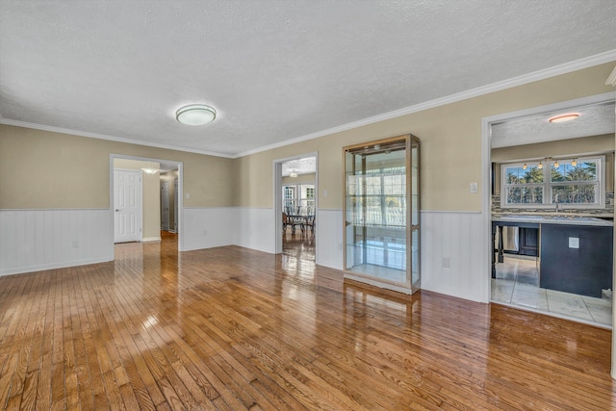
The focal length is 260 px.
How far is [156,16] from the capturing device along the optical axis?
5.81 ft

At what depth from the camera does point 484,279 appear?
2.89 meters

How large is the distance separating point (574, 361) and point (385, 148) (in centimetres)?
269

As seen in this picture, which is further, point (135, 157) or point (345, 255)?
point (135, 157)

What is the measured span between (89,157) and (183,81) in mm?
3438

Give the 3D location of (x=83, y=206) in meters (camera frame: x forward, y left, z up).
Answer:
(4.71, 4.13, -0.02)

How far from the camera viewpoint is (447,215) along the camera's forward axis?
319cm

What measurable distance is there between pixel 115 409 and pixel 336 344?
1448mm

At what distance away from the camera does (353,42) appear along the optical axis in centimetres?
209

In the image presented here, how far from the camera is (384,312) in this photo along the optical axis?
2.67 metres

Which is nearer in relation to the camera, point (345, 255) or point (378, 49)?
point (378, 49)

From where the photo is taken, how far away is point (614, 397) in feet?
4.96

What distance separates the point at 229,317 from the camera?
2.57 m

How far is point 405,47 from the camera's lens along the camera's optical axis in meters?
2.15

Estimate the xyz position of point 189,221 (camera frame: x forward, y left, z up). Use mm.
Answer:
(6129, 2840, -391)

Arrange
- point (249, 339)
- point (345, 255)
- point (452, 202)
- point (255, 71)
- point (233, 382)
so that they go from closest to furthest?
1. point (233, 382)
2. point (249, 339)
3. point (255, 71)
4. point (452, 202)
5. point (345, 255)

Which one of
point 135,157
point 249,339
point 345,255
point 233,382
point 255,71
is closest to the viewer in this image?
point 233,382

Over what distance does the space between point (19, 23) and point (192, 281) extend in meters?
3.07

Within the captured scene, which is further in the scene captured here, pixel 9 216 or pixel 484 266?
pixel 9 216

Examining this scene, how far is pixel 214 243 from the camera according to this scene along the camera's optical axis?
6547 mm

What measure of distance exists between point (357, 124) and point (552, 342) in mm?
3364

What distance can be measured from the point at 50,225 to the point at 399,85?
19.3 ft

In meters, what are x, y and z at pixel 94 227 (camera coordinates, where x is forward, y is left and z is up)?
(4.82, 4.01, -0.42)
